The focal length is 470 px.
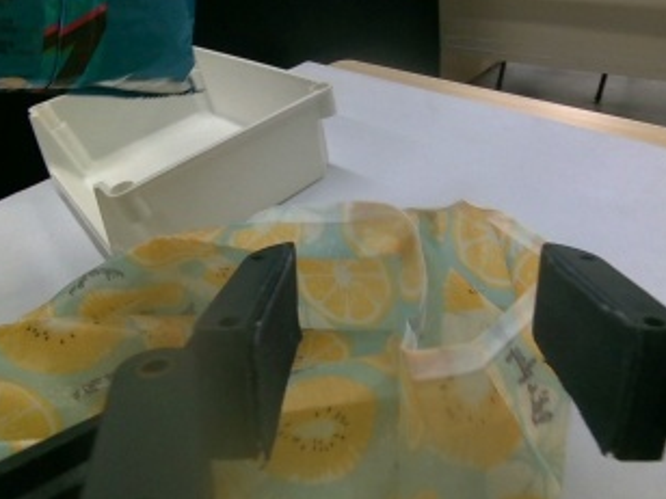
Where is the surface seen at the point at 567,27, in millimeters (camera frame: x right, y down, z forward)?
(692, -657, 1317)

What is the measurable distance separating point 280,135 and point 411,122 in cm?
16.2

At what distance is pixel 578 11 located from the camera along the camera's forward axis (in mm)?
1271

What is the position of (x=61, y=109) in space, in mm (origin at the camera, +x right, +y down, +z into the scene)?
(-287, -150, 525)

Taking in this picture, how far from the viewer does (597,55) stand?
1.31 meters

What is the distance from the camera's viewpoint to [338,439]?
16.9 centimetres

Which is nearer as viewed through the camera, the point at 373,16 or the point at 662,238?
the point at 662,238

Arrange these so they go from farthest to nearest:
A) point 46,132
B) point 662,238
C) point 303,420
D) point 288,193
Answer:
point 46,132 > point 288,193 > point 662,238 > point 303,420

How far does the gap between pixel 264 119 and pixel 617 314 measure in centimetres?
32.6

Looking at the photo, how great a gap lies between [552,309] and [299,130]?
32.6cm

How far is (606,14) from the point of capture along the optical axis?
122.4cm

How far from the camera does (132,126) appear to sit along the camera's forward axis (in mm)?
573

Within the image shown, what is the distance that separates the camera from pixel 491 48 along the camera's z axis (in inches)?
60.40

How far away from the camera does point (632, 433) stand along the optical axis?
0.225 feet

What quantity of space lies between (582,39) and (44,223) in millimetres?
1435

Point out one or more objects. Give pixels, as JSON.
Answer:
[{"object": "fabric", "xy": [394, 346]}, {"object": "white bin", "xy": [210, 141]}]

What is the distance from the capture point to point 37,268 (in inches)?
16.89
